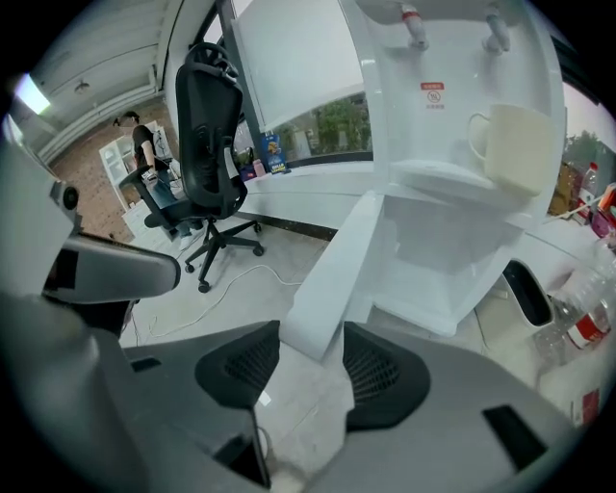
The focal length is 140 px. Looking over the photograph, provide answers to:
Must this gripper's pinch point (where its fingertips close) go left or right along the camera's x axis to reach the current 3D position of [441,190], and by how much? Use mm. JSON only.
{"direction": "right", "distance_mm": 194}

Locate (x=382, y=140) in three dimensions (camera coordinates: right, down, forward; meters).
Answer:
(0.112, -0.173, 0.183)

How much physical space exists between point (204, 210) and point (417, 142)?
2.650 feet

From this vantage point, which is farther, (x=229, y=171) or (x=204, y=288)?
(x=204, y=288)

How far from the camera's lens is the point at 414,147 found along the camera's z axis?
0.580 ft

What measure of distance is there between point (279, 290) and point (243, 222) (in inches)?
42.38

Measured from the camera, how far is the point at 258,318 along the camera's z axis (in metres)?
0.559

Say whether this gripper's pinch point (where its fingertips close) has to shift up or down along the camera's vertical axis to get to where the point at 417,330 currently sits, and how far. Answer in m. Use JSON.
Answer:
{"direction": "down", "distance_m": 0.204}

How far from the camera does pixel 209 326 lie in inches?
22.09

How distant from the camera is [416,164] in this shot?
0.574 feet

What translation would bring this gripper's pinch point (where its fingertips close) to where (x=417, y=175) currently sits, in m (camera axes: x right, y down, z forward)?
(0.162, -0.162, 0.064)

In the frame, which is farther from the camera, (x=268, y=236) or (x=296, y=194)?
(x=268, y=236)

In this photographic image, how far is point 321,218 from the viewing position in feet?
2.530

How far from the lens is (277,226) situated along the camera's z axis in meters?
1.142

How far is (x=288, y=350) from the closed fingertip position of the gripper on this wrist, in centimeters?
44.4

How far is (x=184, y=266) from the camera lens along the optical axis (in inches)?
41.69

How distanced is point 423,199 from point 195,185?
0.760m

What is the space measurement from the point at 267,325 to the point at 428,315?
1.616 ft

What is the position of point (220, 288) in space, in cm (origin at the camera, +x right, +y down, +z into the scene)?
(-51.6, 21.9, 74.6)

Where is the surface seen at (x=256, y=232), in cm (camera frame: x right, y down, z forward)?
(-45.2, -14.8, 116.3)

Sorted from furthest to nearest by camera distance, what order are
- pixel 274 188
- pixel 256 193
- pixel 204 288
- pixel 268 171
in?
pixel 268 171 → pixel 256 193 → pixel 274 188 → pixel 204 288

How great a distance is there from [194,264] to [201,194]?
0.797m

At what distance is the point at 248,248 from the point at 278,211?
13.50 inches

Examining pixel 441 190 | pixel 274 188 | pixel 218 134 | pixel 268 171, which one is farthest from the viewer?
pixel 268 171

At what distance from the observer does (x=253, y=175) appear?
1.182 metres

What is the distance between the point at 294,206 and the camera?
86.2cm

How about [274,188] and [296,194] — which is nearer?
[296,194]
